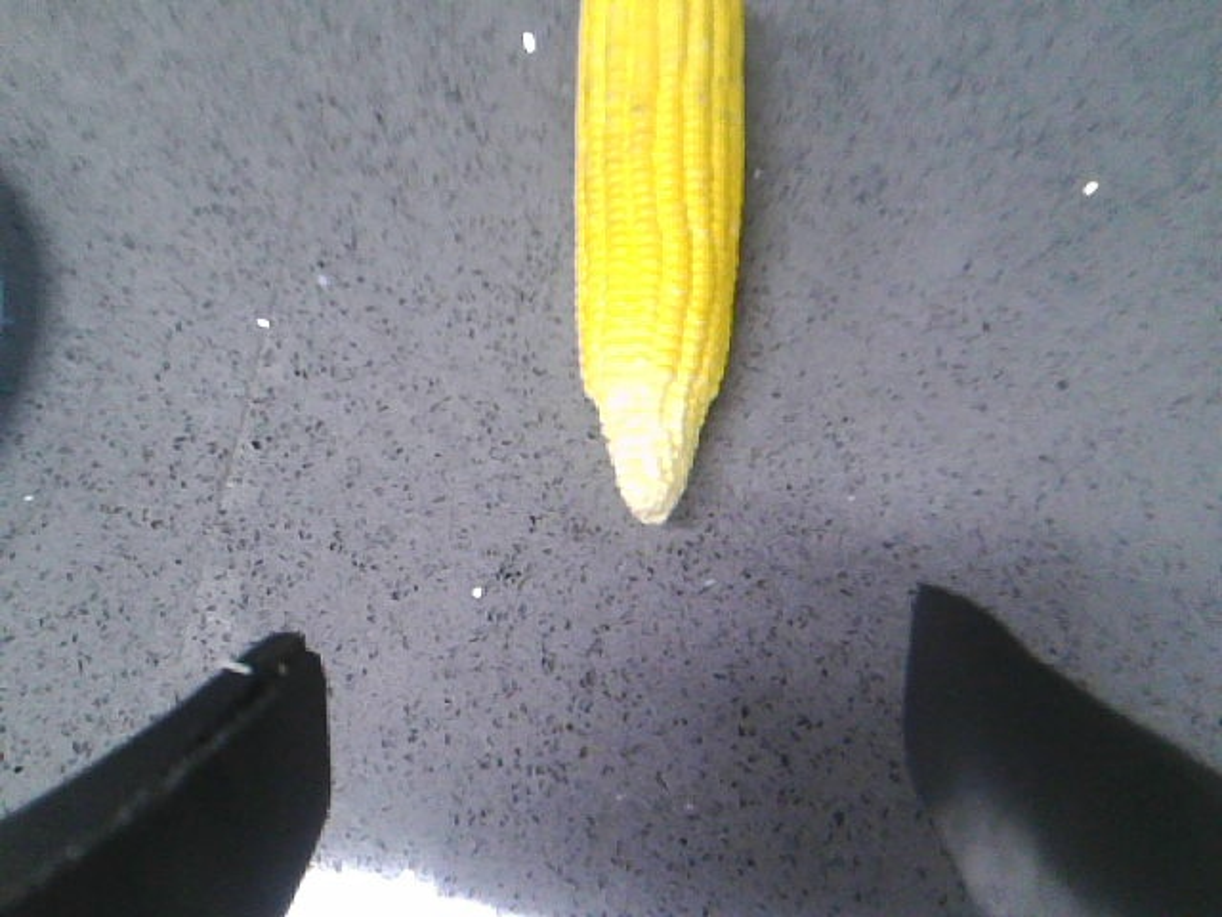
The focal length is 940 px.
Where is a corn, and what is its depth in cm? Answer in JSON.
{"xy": [659, 62], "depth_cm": 26.2}
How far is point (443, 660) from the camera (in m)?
0.25
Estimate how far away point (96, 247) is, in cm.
29.5
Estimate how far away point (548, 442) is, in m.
0.27
